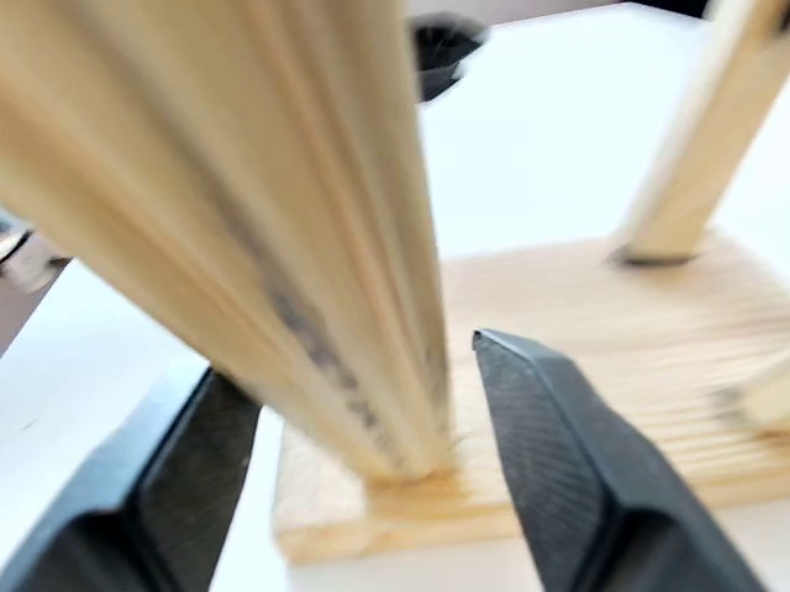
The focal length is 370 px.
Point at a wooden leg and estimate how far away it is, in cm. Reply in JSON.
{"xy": [744, 68], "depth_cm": 12.7}
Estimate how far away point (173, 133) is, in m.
0.048
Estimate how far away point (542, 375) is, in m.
0.068
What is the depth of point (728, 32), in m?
0.125
